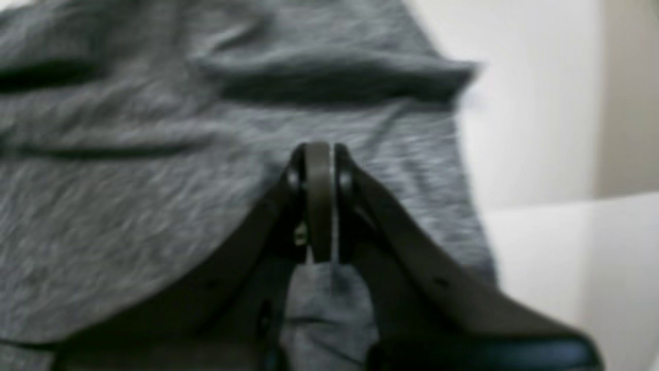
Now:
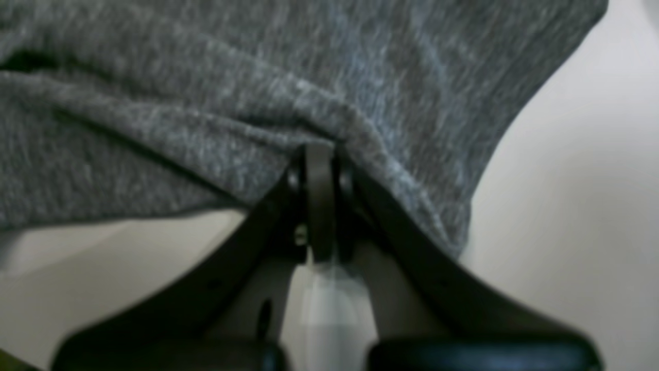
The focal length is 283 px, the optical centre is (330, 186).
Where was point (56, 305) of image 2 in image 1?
out of view
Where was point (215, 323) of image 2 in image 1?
on the gripper
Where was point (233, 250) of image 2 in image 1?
on the gripper
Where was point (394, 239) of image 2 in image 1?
on the gripper
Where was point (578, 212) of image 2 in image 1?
out of view
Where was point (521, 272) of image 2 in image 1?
out of view
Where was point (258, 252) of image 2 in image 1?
on the gripper
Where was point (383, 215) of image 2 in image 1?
on the gripper
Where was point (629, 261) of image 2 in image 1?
out of view
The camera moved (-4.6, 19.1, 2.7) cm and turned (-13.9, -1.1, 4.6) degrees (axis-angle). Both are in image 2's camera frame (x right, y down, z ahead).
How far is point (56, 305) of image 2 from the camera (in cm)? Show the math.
Match in image 1: out of view, so can't triangulate
Depth ≈ 11.5 cm
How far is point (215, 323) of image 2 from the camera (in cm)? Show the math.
Match in image 1: it moves with the camera, so can't triangulate
Depth ≈ 5.0 cm
